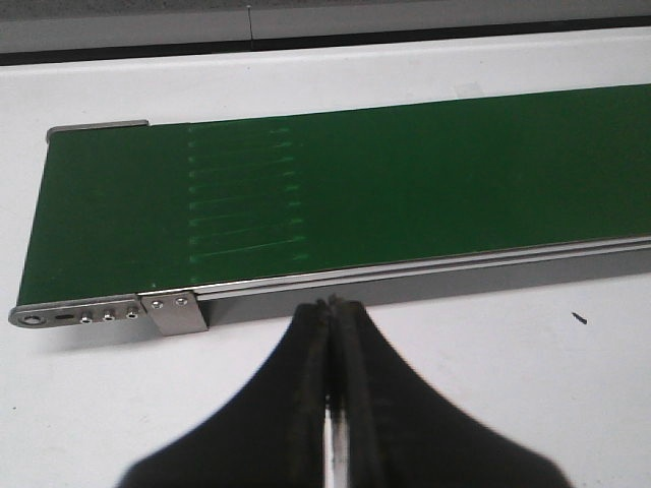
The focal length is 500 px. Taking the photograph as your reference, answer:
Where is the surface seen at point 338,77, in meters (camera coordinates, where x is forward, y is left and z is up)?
(0.540, -0.013, 0.156)

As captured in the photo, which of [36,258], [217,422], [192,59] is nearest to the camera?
[217,422]

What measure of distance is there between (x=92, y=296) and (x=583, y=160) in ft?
1.222

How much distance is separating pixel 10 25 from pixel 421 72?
1.381 feet

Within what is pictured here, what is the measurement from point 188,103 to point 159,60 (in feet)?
0.248

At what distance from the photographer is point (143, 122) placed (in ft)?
1.323

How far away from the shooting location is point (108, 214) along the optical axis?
356 millimetres

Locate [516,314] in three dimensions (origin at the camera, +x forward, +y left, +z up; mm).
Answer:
(400, -151, -74)

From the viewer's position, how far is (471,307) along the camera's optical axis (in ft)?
1.321

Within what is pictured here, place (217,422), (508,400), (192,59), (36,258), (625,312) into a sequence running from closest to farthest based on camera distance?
(217,422) → (36,258) → (508,400) → (625,312) → (192,59)

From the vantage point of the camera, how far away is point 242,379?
0.364 meters

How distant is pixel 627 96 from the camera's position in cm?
43.4

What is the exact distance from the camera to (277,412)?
0.071 meters

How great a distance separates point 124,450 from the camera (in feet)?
1.103

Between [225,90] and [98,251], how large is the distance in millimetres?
246

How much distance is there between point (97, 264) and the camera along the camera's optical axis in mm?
333

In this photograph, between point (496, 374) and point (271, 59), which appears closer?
point (496, 374)

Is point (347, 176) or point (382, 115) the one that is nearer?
point (347, 176)

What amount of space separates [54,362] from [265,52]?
37.3 centimetres

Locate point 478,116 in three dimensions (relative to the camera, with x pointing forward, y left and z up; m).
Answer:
(0.419, -0.127, 0.088)

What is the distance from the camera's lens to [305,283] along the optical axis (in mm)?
343

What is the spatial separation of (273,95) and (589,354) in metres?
0.373

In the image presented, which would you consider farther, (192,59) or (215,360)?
(192,59)
